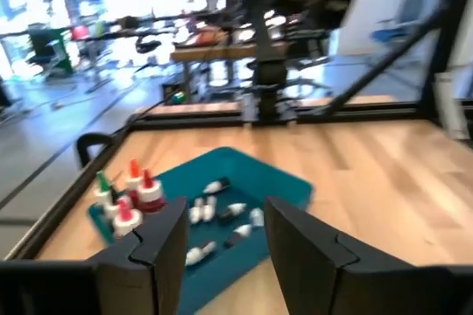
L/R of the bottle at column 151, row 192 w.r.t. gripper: left
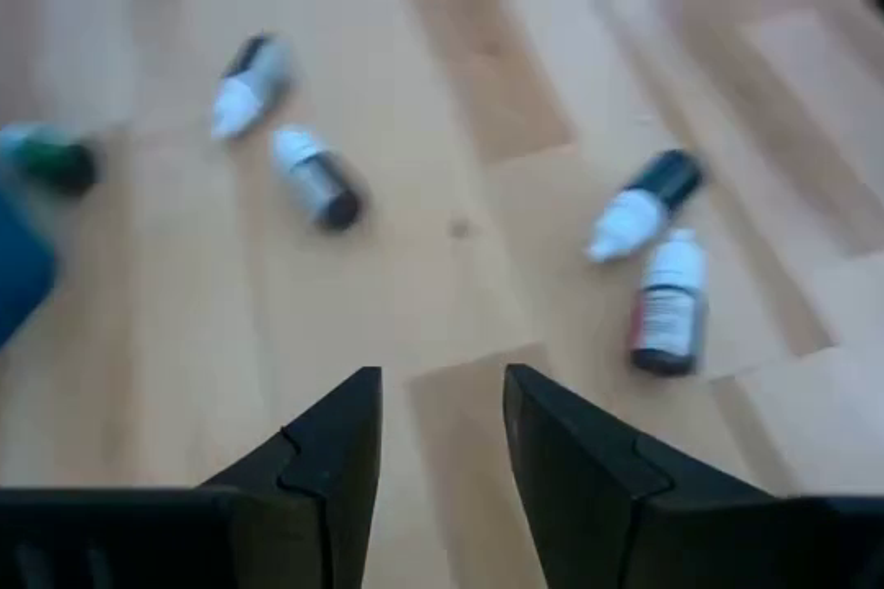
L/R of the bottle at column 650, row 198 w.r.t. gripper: right
